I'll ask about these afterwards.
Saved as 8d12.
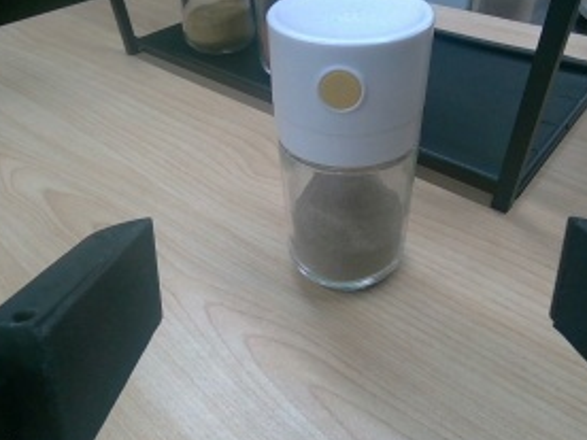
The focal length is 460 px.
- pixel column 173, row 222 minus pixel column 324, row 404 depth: 0.095 meters
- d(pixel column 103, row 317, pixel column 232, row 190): 0.243 meters
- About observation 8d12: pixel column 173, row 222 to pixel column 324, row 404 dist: 0.151 meters
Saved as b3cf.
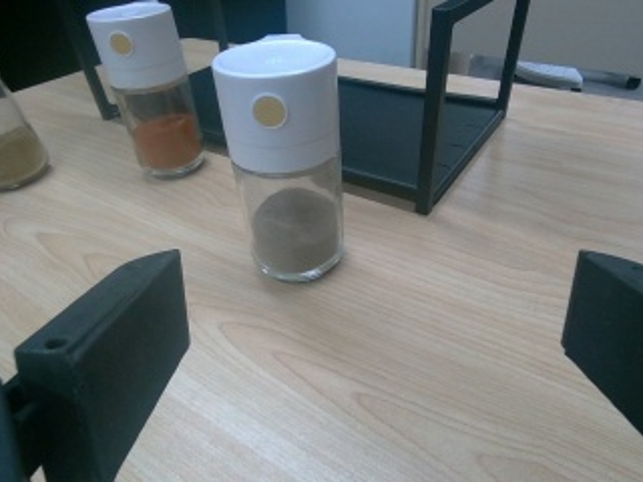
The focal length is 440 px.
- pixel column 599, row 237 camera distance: 0.301 meters
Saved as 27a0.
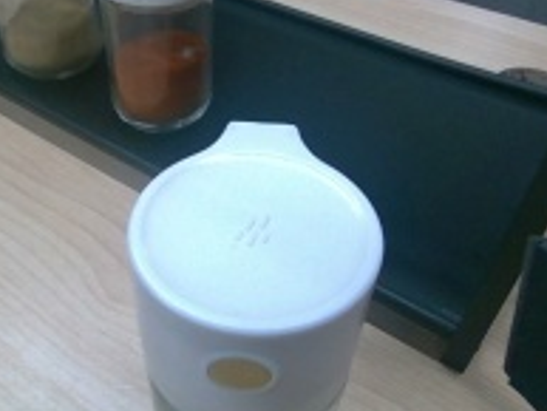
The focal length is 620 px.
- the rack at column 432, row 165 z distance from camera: 0.381 meters
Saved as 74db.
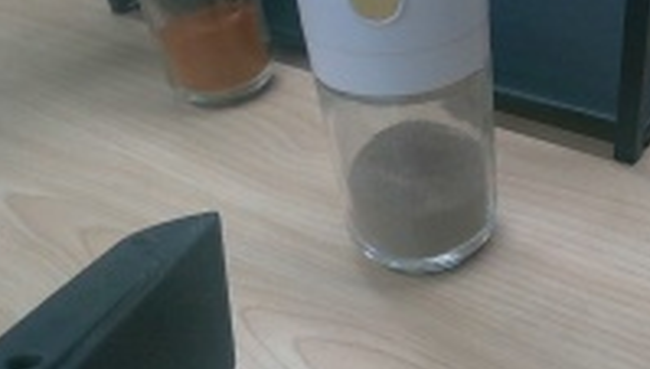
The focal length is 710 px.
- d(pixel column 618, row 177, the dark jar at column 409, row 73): 0.139 meters
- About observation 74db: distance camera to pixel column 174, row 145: 0.403 meters
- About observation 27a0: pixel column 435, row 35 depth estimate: 0.507 meters
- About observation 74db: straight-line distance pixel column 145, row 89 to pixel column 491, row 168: 0.266 meters
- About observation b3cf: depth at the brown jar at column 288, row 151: 0.222 meters
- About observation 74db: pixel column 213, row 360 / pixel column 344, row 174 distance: 0.180 meters
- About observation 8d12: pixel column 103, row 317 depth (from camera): 0.075 meters
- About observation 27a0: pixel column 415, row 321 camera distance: 0.297 meters
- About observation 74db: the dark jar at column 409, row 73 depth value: 0.225 meters
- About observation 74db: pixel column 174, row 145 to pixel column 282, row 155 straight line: 0.063 meters
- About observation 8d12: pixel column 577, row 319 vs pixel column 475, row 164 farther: pixel column 475, row 164
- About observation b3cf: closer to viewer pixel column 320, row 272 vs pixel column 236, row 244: pixel column 320, row 272
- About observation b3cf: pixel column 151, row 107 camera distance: 0.361 meters
